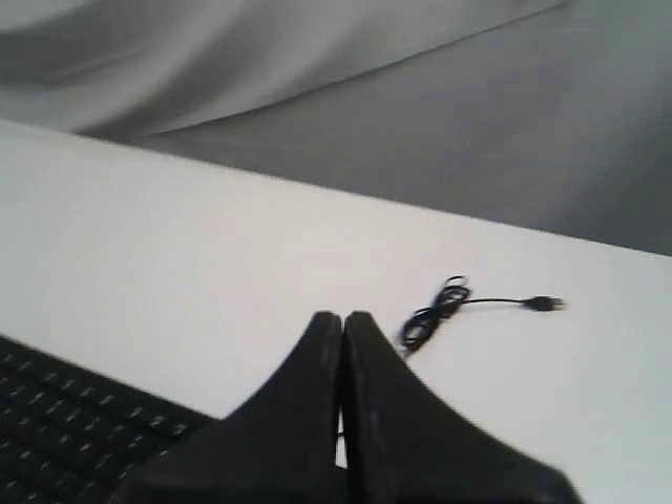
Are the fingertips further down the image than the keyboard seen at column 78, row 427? no
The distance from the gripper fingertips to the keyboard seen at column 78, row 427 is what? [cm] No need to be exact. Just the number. 32
